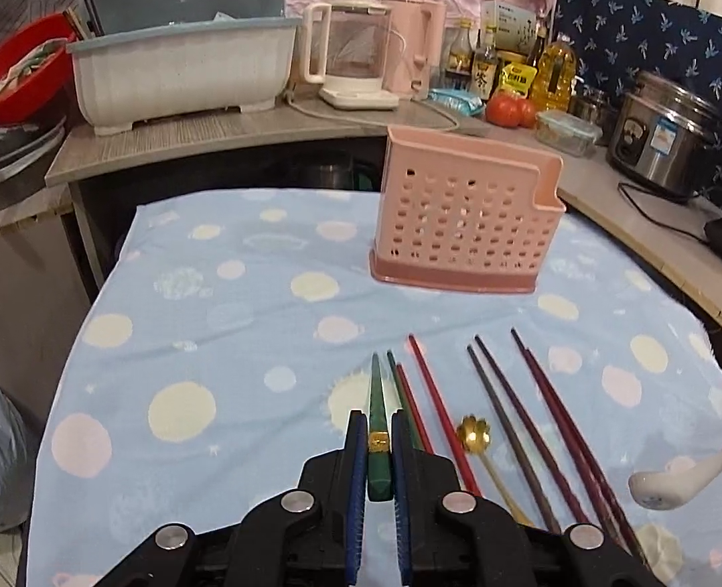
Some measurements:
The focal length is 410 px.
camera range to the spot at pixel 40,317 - 60.9 cm
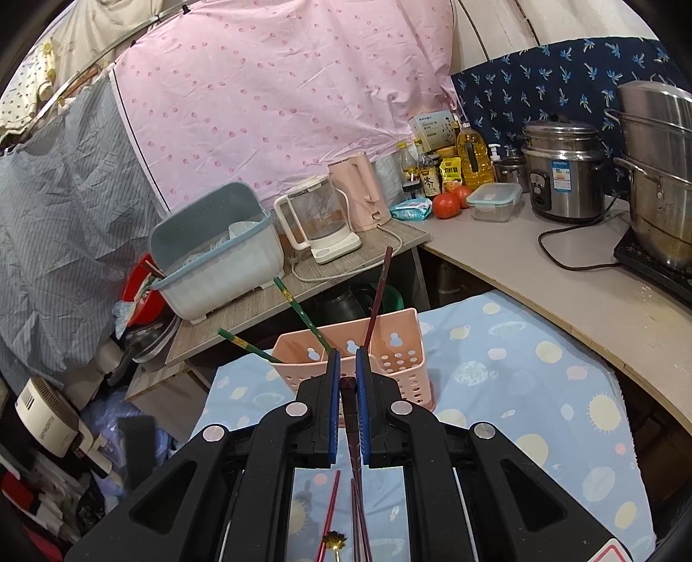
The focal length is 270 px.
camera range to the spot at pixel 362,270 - 62.3 cm
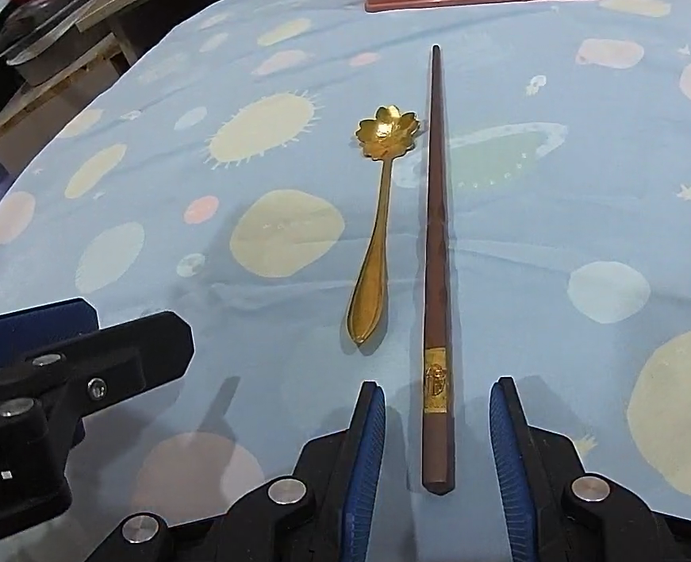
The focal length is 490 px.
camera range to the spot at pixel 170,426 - 15.4 cm
